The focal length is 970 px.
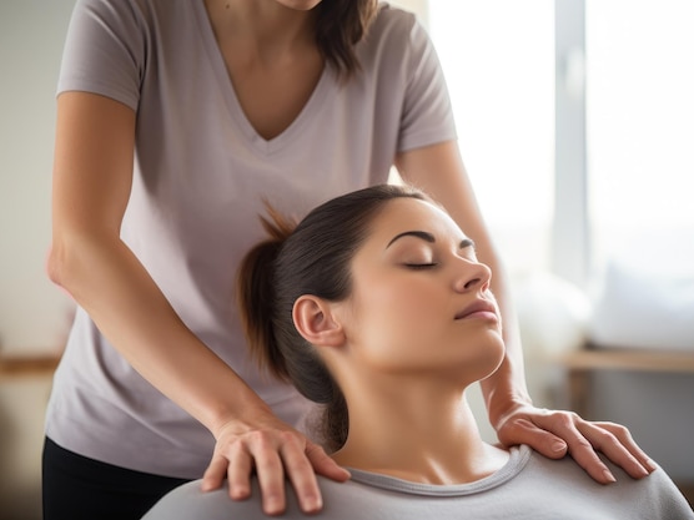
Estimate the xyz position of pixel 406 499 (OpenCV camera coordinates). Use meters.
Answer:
(0.07, 0.29, 1.16)

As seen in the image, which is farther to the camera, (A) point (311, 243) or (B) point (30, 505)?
(B) point (30, 505)

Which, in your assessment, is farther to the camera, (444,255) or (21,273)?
(21,273)

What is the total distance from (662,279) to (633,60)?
759 mm

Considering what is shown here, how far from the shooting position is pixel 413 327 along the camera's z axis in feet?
4.05

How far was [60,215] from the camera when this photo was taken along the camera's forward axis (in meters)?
1.22

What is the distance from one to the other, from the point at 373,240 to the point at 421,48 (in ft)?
1.40

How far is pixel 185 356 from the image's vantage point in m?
1.14

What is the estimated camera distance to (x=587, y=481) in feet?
4.20

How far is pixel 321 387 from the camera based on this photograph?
56.5 inches

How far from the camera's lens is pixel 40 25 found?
10.3 feet

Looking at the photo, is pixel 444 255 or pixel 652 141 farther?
pixel 652 141

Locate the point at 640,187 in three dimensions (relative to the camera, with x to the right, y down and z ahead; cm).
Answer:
(99, -24, 326)

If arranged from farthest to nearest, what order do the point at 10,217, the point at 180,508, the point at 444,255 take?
the point at 10,217 > the point at 444,255 > the point at 180,508

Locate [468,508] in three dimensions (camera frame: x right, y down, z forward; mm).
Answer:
(147, 301, 1173)

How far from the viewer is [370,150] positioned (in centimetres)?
156

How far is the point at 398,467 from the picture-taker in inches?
49.9

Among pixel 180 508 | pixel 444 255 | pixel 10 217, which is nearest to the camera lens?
pixel 180 508

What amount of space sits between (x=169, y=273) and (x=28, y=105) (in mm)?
1925

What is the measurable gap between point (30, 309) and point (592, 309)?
72.2 inches

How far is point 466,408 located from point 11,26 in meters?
2.38

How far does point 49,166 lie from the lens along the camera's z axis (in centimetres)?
316

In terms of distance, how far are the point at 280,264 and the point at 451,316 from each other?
0.32 metres
